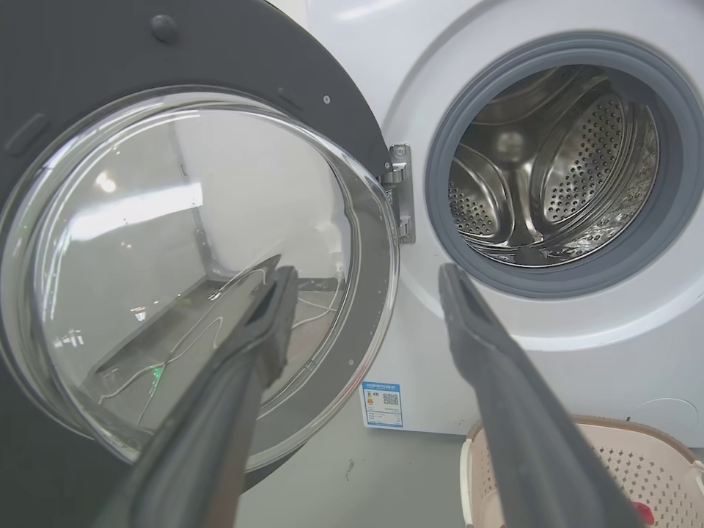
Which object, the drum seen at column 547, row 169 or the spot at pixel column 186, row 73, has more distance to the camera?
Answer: the drum seen at column 547, row 169
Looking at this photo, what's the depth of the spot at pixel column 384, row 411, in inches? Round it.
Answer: about 26 inches
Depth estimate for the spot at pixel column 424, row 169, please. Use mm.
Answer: about 483 millimeters
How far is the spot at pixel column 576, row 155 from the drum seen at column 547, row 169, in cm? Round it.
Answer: about 6 centimeters
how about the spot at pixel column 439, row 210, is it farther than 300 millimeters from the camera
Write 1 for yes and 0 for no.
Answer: 1
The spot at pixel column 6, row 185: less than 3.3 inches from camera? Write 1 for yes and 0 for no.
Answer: 0
